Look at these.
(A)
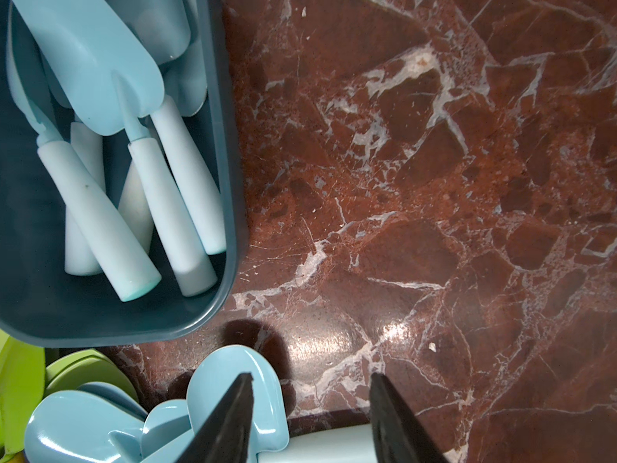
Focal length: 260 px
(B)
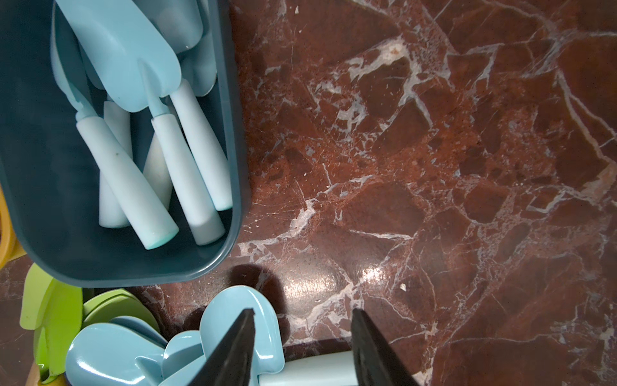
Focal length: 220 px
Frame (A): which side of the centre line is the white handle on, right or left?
Left
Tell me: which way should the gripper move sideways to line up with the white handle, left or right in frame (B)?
Left
